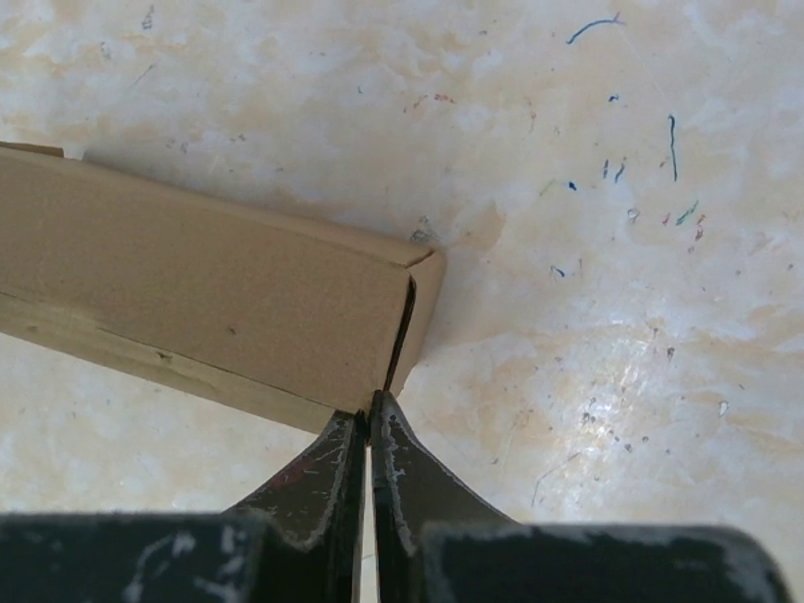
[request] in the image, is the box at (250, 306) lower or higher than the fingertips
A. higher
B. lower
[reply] A
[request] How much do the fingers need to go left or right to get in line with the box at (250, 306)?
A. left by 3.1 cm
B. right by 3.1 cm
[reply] A
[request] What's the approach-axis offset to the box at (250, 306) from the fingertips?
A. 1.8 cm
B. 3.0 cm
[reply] A
